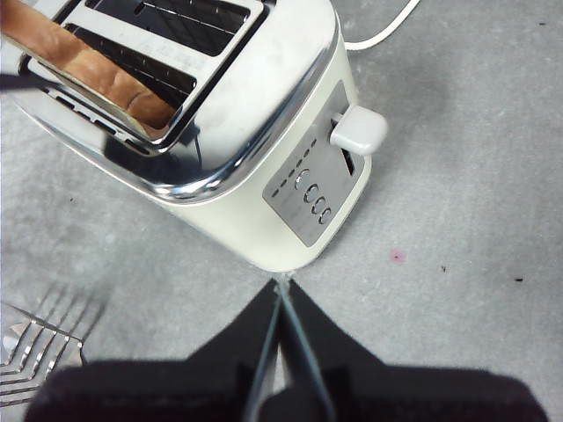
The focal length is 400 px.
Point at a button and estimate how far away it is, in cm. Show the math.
Position in the image: (358, 130)
Edges: (336, 121), (383, 140)
Size in the image = sqrt((383 - 336)**2 + (140 - 121)**2) = 51 px
True size ~ 3.0 cm
Depth = focal length * true size / size in the image = 400 * 3.0 / 51 = 23.5 cm
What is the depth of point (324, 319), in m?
0.100
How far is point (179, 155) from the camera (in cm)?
20.6
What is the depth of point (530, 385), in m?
0.276
